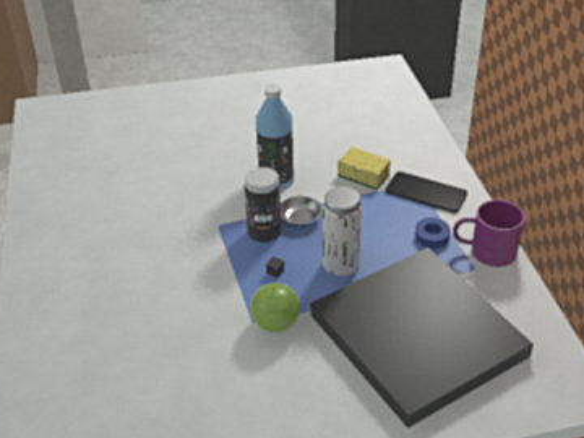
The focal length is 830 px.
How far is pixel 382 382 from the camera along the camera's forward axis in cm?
118.6

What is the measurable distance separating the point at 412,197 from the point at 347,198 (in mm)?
262

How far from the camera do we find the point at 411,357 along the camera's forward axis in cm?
121.8

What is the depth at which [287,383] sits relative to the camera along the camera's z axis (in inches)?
48.39

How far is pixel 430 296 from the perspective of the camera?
4.304 ft

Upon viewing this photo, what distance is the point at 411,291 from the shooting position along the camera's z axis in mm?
1321

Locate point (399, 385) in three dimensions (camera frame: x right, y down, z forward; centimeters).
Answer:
(15.4, 23.6, 118.1)

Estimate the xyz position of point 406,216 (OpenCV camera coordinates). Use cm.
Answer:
(21.0, -0.4, 151.0)

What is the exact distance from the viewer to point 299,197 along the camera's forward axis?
1.53m

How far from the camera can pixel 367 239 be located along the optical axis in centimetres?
146.5

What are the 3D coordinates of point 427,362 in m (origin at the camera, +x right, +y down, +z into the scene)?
(0.198, 0.209, 1.210)

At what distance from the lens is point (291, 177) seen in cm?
157.4

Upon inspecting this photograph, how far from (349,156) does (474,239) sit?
0.31 m

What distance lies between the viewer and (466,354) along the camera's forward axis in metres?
1.22
